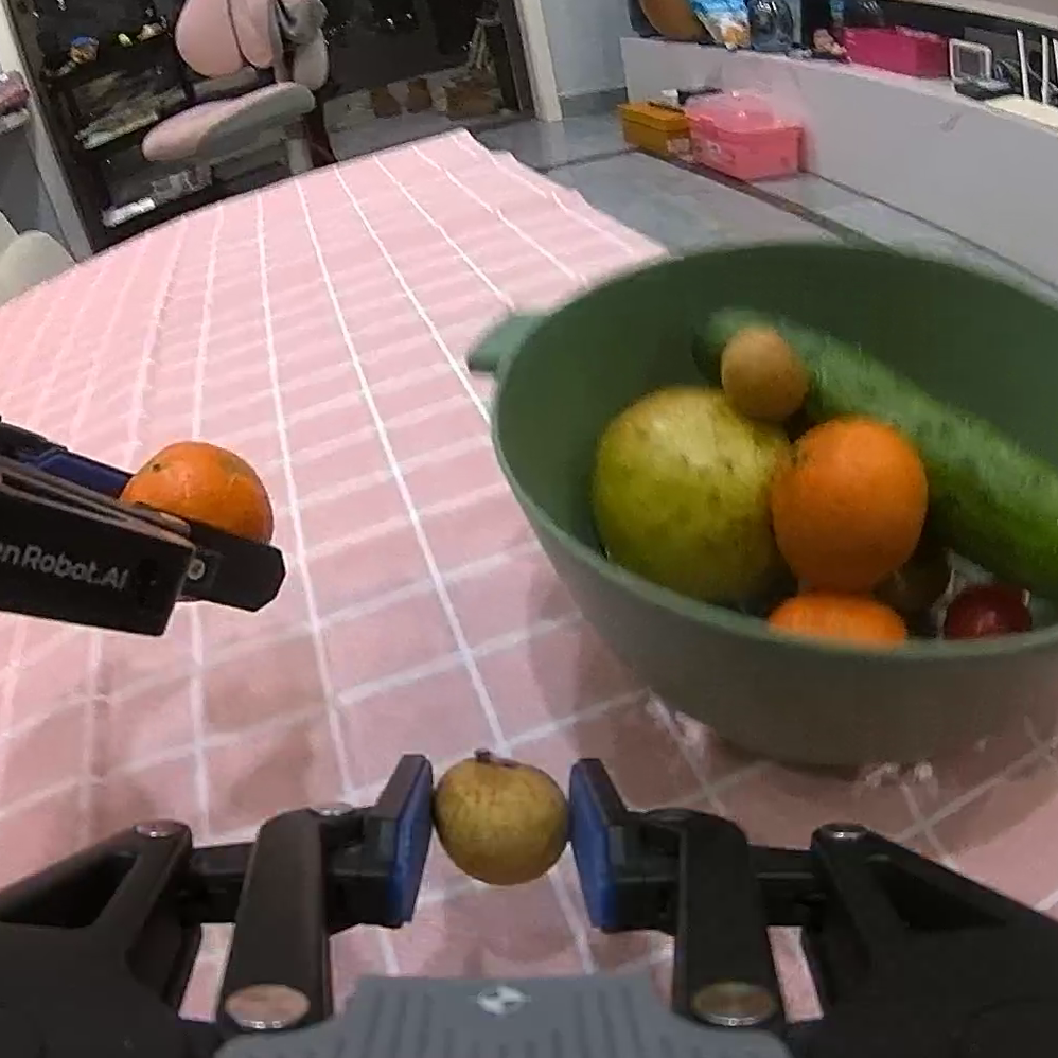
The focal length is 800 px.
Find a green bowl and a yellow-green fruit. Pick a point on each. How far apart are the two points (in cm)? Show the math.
Green bowl: pixel (970, 336), depth: about 23.7 cm
Yellow-green fruit: pixel (499, 814), depth: about 13.7 cm
Difference across the image: about 21.0 cm
Depth difference = 23.7 - 13.7 = 10.0 cm
Straight-line distance = sqrt(difference across the image^2 + depth difference^2) = sqrt(21.0^2 + 10.0^2) = 23.3 cm
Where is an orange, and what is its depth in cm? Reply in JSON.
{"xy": [846, 499], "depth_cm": 18.0}
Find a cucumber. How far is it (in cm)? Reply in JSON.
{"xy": [1000, 504], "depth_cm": 17.9}
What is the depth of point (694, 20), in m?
1.894
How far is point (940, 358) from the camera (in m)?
0.249
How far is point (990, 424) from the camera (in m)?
0.243
